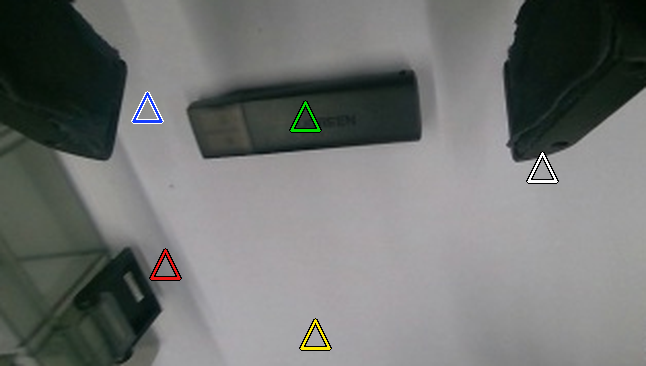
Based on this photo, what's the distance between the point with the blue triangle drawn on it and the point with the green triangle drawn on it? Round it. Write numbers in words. Five centimetres.
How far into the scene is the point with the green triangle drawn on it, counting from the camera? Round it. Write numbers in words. Twelve centimetres.
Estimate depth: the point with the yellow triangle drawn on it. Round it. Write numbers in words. Seventeen centimetres.
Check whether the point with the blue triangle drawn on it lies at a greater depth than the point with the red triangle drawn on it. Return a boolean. False
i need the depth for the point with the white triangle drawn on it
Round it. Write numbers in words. Twelve centimetres.
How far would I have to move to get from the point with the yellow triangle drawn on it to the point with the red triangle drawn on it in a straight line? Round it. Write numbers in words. Six centimetres.
